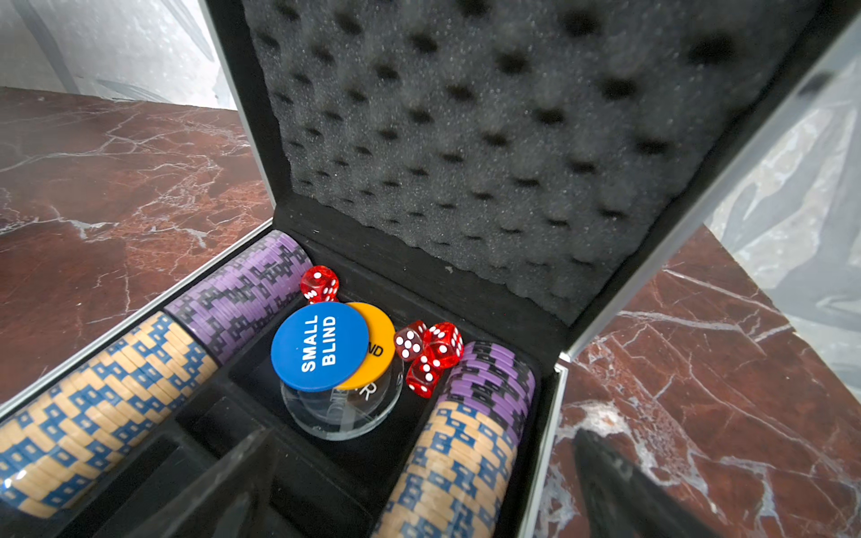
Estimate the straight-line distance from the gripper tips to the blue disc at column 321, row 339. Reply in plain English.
I estimate 8.4 cm.

